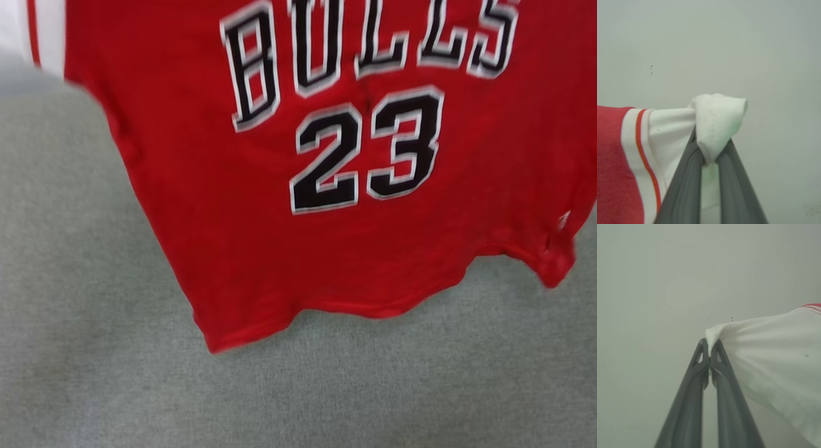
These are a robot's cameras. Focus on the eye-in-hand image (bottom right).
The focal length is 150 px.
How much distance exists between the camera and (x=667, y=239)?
517 millimetres

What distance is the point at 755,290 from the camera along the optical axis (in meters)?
0.538

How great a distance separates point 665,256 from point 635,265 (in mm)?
105

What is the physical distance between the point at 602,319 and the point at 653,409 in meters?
0.356

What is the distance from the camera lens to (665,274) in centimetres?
52.4

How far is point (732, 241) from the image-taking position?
52.6 centimetres

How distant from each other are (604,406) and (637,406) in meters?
0.119

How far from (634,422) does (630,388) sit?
0.119 metres

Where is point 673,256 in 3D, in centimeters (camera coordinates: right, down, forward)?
(-12.3, -27.7, 52.2)

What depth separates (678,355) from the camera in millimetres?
558

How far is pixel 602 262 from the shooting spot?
1.661 ft

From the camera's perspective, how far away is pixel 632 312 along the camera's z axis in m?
0.533

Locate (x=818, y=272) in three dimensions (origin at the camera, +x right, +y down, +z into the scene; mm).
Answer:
(418, -244, 541)

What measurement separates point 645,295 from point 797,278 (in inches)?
21.69

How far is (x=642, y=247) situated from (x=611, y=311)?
244 mm

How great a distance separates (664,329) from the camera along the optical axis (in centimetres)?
54.9

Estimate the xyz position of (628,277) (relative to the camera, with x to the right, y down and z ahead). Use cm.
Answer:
(-27.1, -19.9, 51.6)

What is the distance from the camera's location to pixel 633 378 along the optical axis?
0.554 meters
